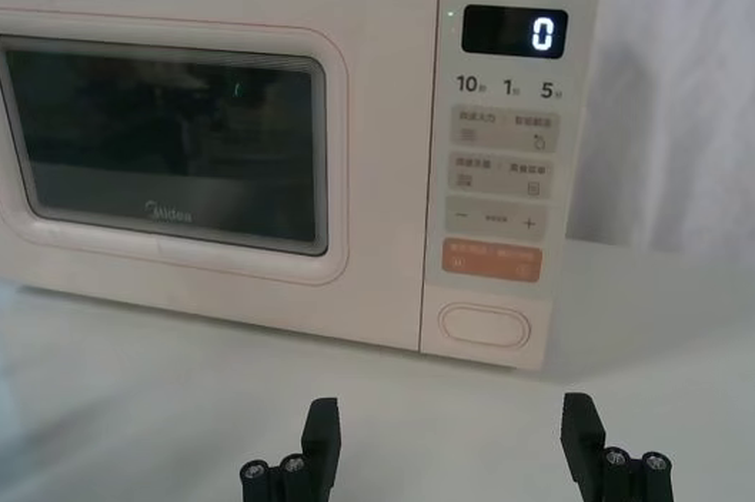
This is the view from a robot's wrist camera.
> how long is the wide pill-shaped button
5.8 centimeters.
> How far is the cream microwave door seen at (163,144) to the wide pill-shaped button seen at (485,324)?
23.5 centimeters.
